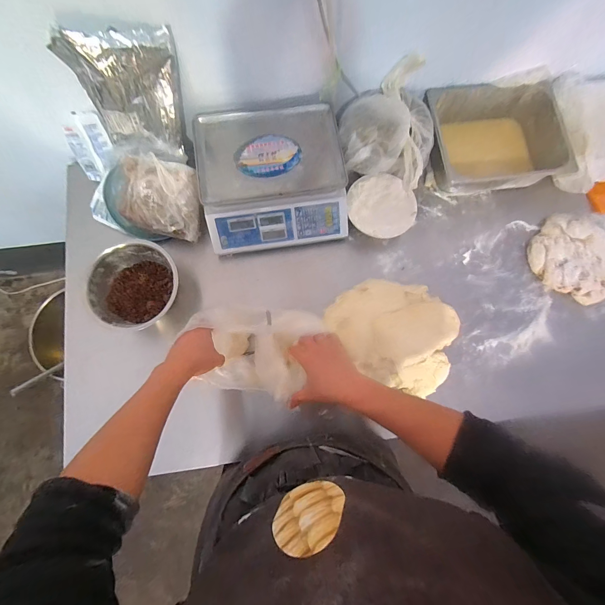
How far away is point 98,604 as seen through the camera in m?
0.238

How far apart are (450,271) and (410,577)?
2.284ft

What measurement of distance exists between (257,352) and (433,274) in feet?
1.583

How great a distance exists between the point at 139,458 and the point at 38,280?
5.877 ft

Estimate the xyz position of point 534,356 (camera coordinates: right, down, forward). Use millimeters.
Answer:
(599, 139, 779)

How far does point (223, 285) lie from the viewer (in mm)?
790

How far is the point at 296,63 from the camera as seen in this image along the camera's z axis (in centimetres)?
63.8

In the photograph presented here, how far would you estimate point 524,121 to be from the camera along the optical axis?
2.767ft

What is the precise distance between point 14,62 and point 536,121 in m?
1.894

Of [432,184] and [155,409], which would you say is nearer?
[155,409]

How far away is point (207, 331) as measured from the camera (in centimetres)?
57.3

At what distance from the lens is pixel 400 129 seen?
67.4 centimetres

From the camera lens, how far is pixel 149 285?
71.5 centimetres

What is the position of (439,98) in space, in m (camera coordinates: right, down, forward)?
(0.357, -0.532, 0.789)

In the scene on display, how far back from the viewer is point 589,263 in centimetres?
75.0

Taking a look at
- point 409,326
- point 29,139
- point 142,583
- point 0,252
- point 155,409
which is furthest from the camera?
point 0,252

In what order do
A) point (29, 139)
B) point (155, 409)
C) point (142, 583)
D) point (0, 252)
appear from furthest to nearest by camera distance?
point (0, 252)
point (29, 139)
point (142, 583)
point (155, 409)

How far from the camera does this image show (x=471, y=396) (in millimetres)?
719

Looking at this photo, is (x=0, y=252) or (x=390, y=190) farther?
(x=0, y=252)

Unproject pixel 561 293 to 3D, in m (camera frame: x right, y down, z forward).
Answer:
(0.644, -0.022, 0.751)

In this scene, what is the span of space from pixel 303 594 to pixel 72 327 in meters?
0.784

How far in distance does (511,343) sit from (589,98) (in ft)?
2.457

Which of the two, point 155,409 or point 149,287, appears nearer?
point 155,409
